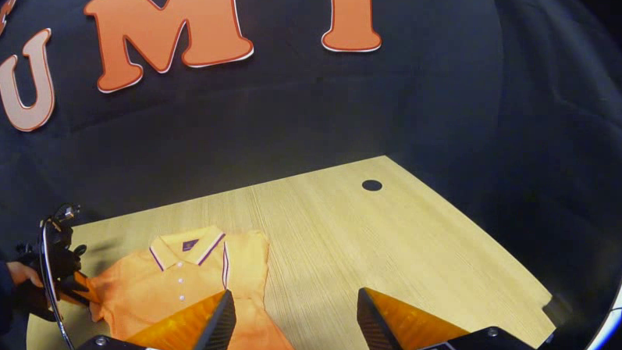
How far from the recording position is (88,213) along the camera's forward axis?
0.527 metres

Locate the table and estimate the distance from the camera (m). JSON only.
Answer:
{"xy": [411, 238], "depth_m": 0.445}

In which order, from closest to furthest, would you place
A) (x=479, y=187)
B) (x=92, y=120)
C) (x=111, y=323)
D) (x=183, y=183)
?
(x=111, y=323), (x=92, y=120), (x=183, y=183), (x=479, y=187)

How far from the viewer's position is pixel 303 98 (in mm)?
562

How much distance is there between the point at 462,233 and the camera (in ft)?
1.418

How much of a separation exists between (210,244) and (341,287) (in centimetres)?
27.0

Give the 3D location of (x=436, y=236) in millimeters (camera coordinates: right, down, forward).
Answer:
(253, 132, 440)

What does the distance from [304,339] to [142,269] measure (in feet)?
1.144

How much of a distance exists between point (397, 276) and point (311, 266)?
150 mm

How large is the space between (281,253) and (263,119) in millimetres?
342

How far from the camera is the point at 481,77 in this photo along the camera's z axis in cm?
62.9

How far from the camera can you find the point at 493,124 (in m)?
0.655

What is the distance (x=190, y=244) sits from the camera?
0.448m

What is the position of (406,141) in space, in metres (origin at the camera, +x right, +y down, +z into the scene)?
(0.303, -0.124, 0.749)

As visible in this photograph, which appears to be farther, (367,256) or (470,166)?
(470,166)

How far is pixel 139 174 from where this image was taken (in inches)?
20.90

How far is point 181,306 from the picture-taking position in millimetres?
310

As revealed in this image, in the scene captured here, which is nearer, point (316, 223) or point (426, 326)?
point (426, 326)

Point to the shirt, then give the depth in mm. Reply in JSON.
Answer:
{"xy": [193, 278], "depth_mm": 369}
